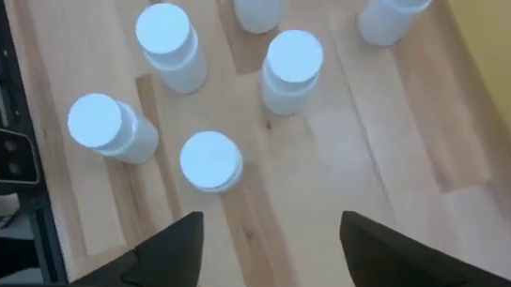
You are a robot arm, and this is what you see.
Q1. Which of the round cap @ (210,155) or the bottle @ (113,130) would a right-to-left scan of the image pass over second?
1. the round cap
2. the bottle
A1. 2

Q2. Would 'it's to the left of the bottle @ (113,130)' be a correct hint for locating the round cap @ (210,155) in this photo?
1. yes
2. no
A2. 2

